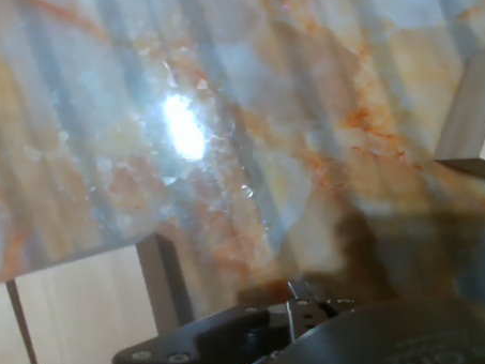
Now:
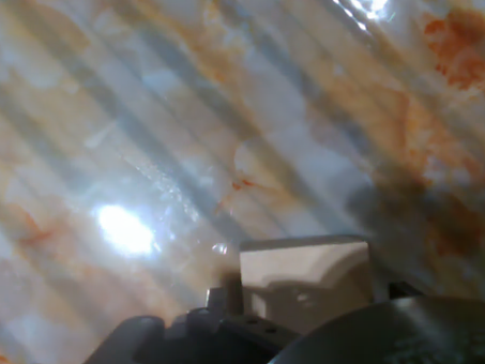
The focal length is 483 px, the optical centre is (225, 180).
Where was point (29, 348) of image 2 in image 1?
[230, 76]
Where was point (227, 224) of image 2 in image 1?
[465, 34]
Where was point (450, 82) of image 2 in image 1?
out of view
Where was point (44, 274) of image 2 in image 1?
[270, 13]
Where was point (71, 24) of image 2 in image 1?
out of view
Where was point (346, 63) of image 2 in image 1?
out of view
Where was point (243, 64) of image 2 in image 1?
out of view
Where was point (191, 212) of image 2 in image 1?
[434, 8]
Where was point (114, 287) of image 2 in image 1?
[330, 51]
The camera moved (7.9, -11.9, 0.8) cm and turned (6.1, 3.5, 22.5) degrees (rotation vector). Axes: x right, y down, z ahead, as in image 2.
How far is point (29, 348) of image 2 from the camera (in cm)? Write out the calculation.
Same point in image 1: (230, 76)
Lens distortion: small
Without the rotation = (230, 76) rotated by (-6.1, -3.5, -22.5) degrees = (172, 139)
Shift in y = 139 - 348 = -209 px
Pixels from centre = 139 - 180 = -41 px
Depth = (focal length * move down - pixels from centre * move ahead) / shift = (483 * (-11.9) - (-41) * 0.8) / (-209) = (-5747.7 - (-32.8)) / (-209) = -5714.9 / (-209) = 27.3 cm
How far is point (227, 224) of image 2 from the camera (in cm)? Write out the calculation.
Same point in image 1: (465, 34)
Lens distortion: small
Without the rotation = (465, 34) rotated by (-6.1, -3.5, -22.5) degrees = (363, 20)
Shift in y = 20 - 224 = -204 px
Pixels from centre = 20 - 180 = -160 px
Depth = (focal length * move down - pixels from centre * move ahead) / shift = (483 * (-11.9) - (-160) * 0.8) / (-204) = (-5747.7 - (-128)) / (-204) = -5619.7 / (-204) = 27.5 cm
